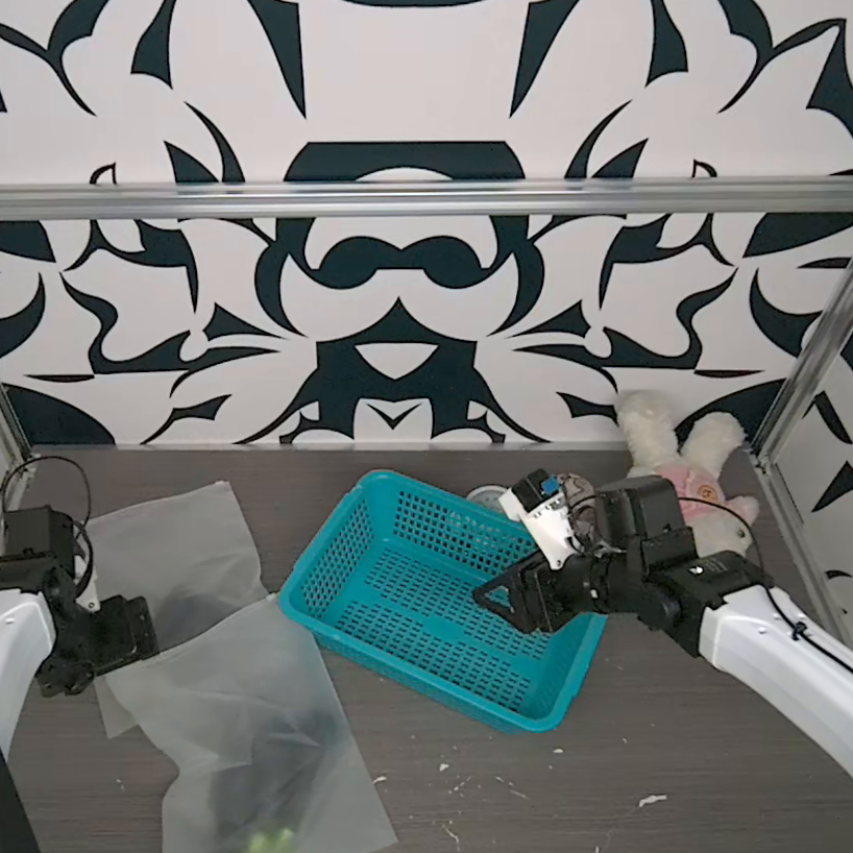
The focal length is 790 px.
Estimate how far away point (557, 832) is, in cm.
86.7
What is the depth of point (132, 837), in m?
0.861
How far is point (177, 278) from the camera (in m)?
1.038
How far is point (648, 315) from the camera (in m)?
1.091
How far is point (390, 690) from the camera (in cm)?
95.5
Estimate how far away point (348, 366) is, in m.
1.145
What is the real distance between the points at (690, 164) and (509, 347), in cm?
31.6
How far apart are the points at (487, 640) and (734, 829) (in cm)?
34.0
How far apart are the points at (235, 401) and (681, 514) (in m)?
0.727
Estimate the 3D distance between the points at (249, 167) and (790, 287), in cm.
72.4
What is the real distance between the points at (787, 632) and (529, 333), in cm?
66.1
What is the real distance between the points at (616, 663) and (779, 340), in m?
0.534
